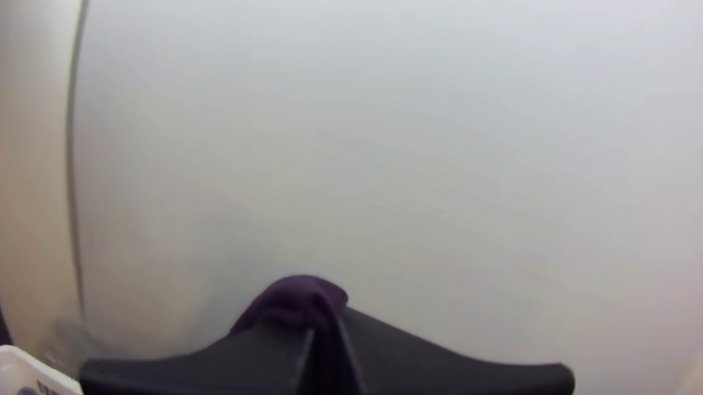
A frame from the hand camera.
What depth would a depth sensor at the camera report for pixel column 337, row 226? No need to be exact.

~0.58 m

Is pixel column 129, row 220 less than 1.3 m away from where the picture was taken? Reply YES or NO.

YES

distance camera pixel column 534, row 275
No need to be exact.

~0.59 m

Tell me if pixel column 163, row 8 is farther away than pixel column 163, row 222. Reply YES or NO.

NO

What's the depth of pixel column 60, row 100 in this frame? No need to be exact.

~0.53 m

Tell me the distance between pixel column 129, row 220 and pixel column 337, row 226. No need to be exact.

~0.42 m

How far is pixel column 60, row 100 away from pixel column 534, row 275? No need to be exact.

~1.02 m

